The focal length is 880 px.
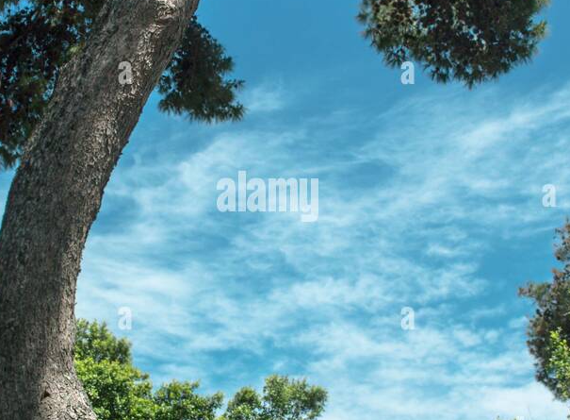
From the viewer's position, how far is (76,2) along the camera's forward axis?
10.3 m

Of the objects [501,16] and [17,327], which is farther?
[501,16]

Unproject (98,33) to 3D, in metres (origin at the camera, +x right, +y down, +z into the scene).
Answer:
(-1.28, -1.20, 6.03)

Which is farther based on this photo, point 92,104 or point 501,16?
point 501,16

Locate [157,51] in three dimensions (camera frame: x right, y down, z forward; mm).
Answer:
(-872, -1080, 6025)

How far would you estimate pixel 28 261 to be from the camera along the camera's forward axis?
511 cm

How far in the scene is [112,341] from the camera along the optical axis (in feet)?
75.0

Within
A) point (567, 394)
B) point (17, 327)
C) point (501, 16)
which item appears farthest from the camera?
point (567, 394)

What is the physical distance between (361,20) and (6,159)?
554cm

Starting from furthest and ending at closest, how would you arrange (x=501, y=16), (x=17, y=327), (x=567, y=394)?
(x=567, y=394), (x=501, y=16), (x=17, y=327)

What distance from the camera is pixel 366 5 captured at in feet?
42.6

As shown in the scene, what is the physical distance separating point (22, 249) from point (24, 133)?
5670 millimetres

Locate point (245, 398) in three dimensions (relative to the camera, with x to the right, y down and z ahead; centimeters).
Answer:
(-103, 488, 2254)

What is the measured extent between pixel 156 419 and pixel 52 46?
1149 centimetres

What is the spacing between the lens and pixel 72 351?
514cm

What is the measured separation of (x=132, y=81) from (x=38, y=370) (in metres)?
2.00

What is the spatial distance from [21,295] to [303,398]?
20.0 metres

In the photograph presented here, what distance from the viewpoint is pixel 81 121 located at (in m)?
5.54

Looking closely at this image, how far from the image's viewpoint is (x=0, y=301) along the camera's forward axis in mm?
5042

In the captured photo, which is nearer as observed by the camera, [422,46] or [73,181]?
[73,181]

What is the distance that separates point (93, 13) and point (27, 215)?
5553 millimetres

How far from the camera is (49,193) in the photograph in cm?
528

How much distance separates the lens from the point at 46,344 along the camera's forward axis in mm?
4988
